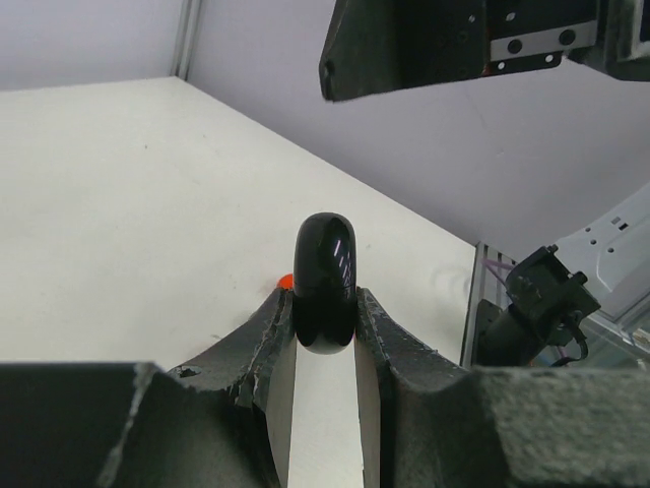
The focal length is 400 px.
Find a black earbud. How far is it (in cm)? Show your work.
Position in the image: (323, 312)
Endpoints: (325, 212), (325, 353)
Size in the image = 353 − 212 = 141 px
True size ≈ 4.6 cm
Distance = focal length × true size / size in the image = 400 × 4.6 / 141 = 13.0 cm
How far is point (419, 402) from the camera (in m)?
0.04
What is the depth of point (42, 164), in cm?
45.7
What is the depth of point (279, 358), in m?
0.09
